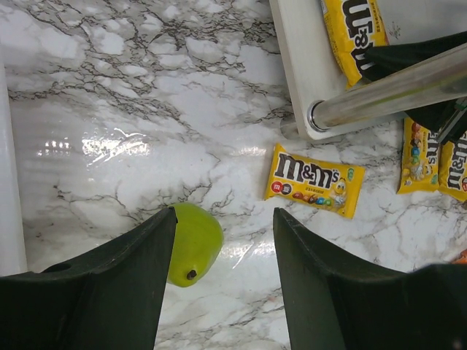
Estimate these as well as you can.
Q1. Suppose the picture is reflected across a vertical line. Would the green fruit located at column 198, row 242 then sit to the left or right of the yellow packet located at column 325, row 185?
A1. right

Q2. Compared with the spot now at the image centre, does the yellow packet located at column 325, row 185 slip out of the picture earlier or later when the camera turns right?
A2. later

